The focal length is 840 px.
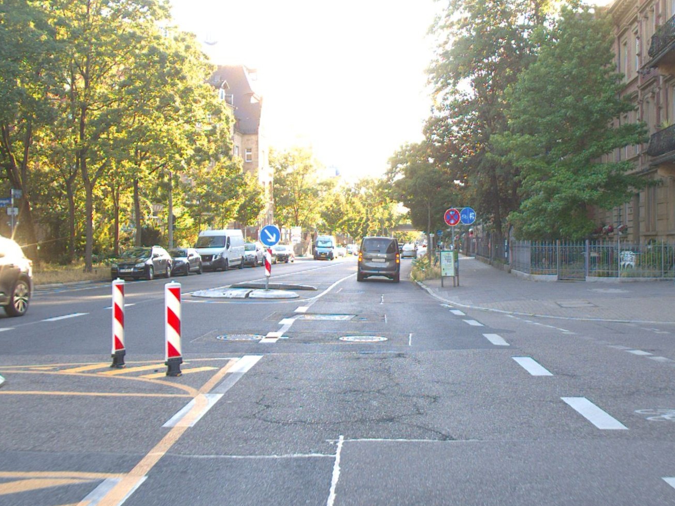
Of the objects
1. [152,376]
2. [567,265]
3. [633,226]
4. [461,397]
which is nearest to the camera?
[461,397]

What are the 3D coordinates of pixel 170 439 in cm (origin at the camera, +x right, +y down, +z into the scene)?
(-129, 138, 664)

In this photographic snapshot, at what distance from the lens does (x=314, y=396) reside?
27.8 feet

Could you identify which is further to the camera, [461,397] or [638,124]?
[638,124]

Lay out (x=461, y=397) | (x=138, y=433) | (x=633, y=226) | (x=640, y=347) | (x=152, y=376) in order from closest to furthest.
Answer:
1. (x=138, y=433)
2. (x=461, y=397)
3. (x=152, y=376)
4. (x=640, y=347)
5. (x=633, y=226)

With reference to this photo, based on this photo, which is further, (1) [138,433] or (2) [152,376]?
(2) [152,376]

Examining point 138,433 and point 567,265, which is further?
point 567,265

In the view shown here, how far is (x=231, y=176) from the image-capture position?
57.7m

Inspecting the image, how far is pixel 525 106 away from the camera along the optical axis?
32.4m

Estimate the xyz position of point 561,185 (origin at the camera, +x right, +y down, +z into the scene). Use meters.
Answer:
(8.66, -2.51, 31.85)

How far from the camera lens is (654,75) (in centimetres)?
3428

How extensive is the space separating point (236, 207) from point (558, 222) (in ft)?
101

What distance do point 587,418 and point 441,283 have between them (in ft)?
83.4

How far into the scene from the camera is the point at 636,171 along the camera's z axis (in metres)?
36.9

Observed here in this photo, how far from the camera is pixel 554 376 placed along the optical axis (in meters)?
9.50

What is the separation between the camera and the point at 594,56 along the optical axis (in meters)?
31.4

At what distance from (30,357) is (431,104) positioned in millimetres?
36184

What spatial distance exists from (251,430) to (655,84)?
3143 centimetres

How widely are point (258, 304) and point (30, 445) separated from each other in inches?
581

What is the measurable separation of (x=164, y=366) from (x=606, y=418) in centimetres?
563

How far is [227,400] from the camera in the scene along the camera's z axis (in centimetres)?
836

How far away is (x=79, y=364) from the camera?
10688mm

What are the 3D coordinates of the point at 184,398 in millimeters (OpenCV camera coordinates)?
(-1506, 1366, 8435)
